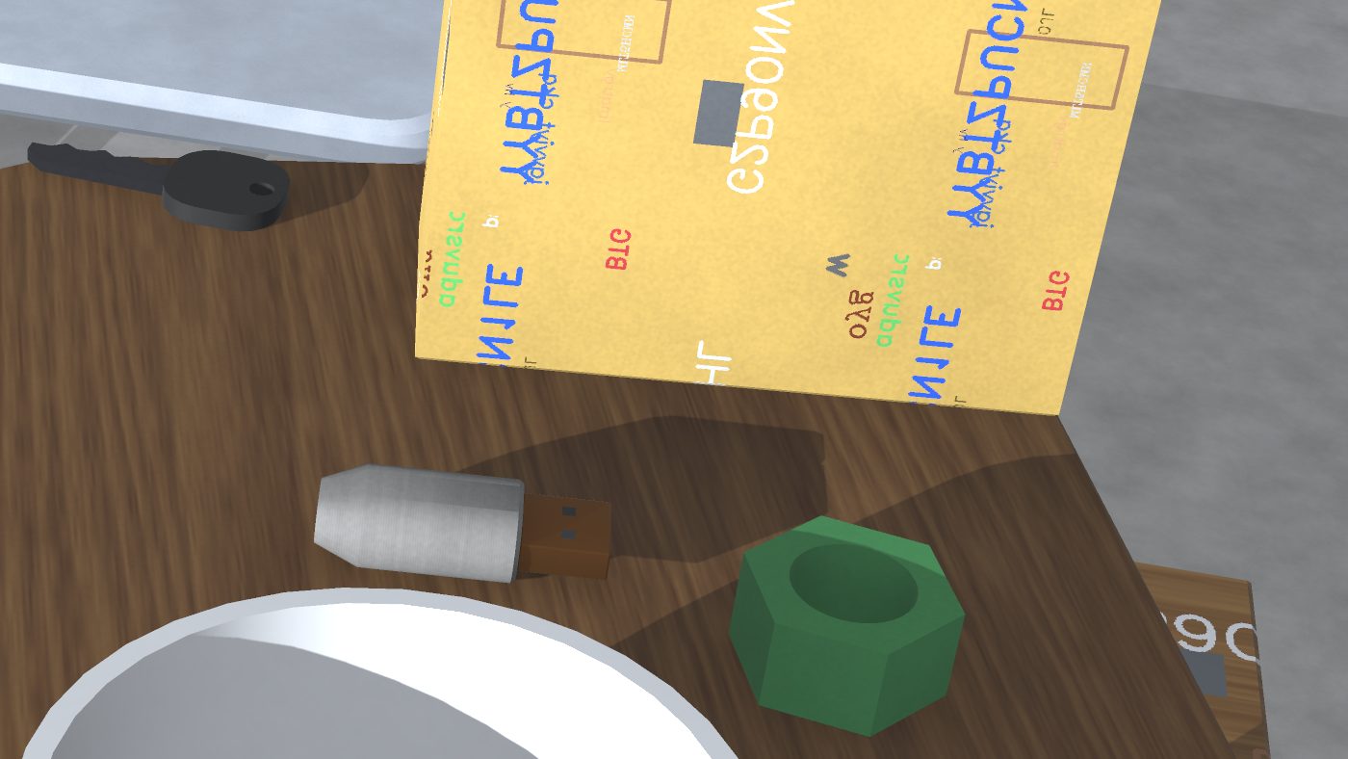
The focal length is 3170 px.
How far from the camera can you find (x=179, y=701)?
36.4 centimetres

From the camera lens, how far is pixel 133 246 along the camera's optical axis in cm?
47.9

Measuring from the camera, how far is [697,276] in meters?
0.457

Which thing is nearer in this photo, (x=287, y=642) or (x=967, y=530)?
(x=287, y=642)

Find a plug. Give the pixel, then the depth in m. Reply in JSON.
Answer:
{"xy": [458, 525], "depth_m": 0.414}

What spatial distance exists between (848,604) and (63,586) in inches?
4.03

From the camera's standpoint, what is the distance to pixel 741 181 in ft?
1.473

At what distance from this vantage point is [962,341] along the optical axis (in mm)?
466

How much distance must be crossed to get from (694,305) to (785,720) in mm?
78

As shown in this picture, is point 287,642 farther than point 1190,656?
No

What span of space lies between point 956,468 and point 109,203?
0.137 m

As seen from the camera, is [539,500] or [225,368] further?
[225,368]

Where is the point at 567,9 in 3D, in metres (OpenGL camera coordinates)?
(-0.015, 0.050, -0.433)

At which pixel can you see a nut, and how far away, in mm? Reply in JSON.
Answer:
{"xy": [840, 654], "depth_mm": 398}

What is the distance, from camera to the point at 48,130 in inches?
99.66

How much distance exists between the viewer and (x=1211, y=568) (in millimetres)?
2243

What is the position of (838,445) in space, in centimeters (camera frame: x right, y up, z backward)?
(2.4, -1.0, -46.0)

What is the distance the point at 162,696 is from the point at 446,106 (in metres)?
0.111

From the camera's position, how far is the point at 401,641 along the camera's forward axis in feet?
1.232
